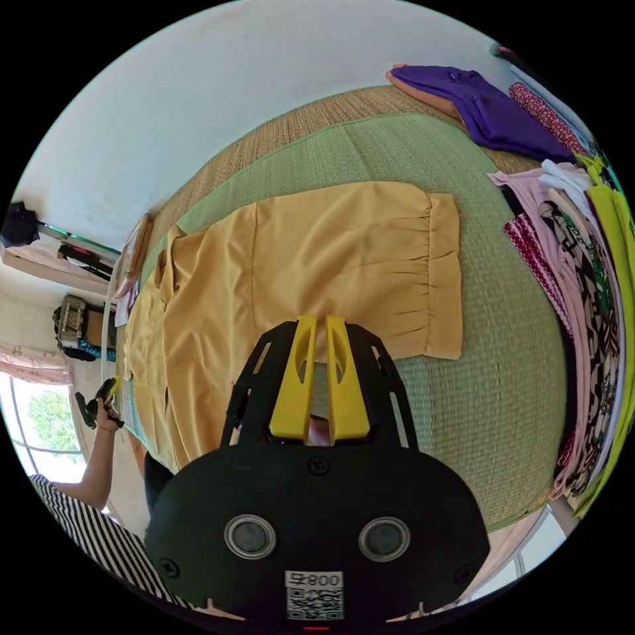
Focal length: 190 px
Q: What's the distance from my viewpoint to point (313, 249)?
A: 20.1 centimeters.
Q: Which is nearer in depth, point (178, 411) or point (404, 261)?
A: It looks like point (404, 261) is nearer.
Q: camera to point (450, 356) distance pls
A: Roughly 13.5 centimeters.
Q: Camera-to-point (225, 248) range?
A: That's 24.8 centimeters.
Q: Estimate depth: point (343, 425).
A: Roughly 6.1 centimeters.
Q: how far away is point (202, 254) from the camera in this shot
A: About 26.9 centimeters from the camera.
